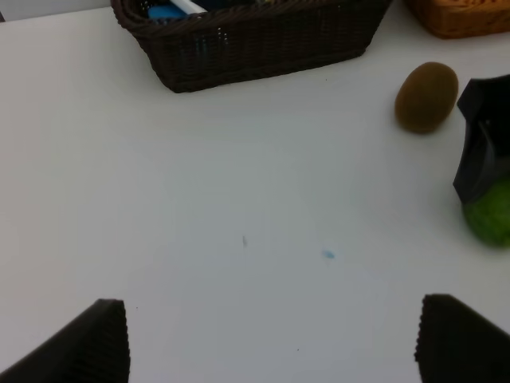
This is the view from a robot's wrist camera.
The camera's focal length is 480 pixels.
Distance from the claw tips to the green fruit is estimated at 31.3 cm.
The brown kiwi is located 39.5 cm from the end effector's fingertips.
